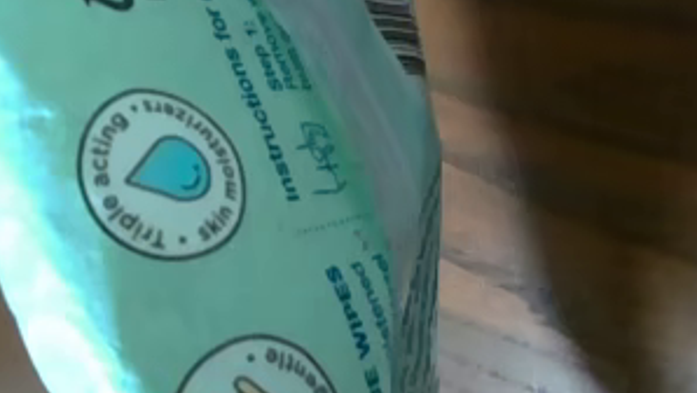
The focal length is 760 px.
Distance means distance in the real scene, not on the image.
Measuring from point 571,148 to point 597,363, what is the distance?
0.112ft

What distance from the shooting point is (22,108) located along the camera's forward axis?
5.9 centimetres

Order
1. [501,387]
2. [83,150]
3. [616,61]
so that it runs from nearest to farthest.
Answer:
[83,150]
[616,61]
[501,387]

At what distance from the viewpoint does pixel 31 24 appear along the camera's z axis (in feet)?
0.19

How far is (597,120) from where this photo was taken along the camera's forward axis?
0.383 feet

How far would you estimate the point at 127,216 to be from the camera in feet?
0.20

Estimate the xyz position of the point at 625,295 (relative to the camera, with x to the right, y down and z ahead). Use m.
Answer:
(0.041, 0.015, 0.120)

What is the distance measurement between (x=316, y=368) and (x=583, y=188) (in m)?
0.07

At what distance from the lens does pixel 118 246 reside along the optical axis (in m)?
0.06

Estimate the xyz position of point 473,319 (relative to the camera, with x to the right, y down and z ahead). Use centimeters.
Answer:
(2.2, 2.2, 13.9)

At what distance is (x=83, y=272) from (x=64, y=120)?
0.01m

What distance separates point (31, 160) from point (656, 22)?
0.09m

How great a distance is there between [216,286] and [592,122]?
7.5 cm

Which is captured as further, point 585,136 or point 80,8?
point 585,136

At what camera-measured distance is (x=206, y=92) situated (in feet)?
0.21

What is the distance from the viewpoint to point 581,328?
126 millimetres

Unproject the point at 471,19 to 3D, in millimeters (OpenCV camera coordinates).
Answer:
(19, -29, 126)

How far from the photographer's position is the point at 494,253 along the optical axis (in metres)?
0.13

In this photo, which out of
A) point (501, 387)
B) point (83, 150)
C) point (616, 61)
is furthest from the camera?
point (501, 387)

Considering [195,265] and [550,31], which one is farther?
[550,31]

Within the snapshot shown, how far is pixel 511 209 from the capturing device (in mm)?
129
